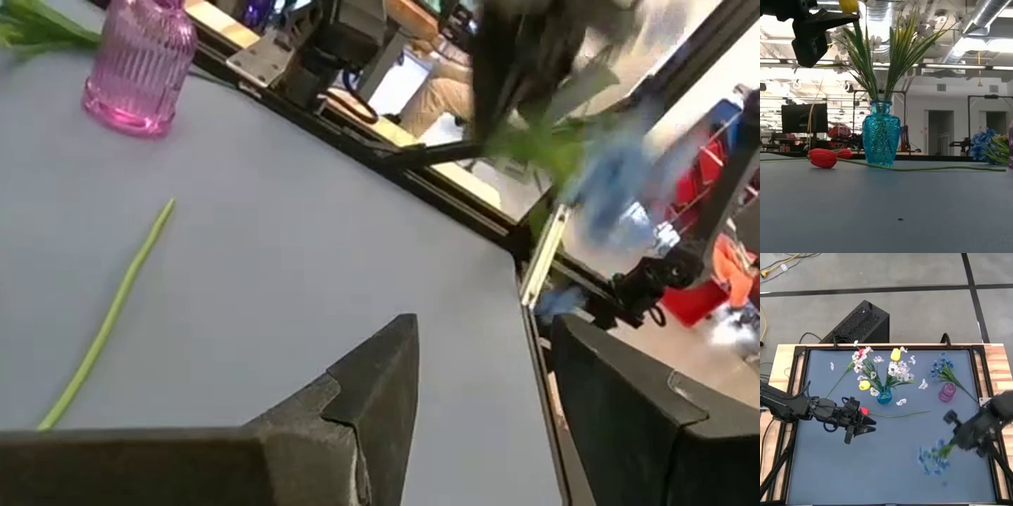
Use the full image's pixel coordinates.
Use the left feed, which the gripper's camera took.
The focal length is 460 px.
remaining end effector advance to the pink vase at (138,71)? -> 28.7 cm
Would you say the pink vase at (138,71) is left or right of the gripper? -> Left
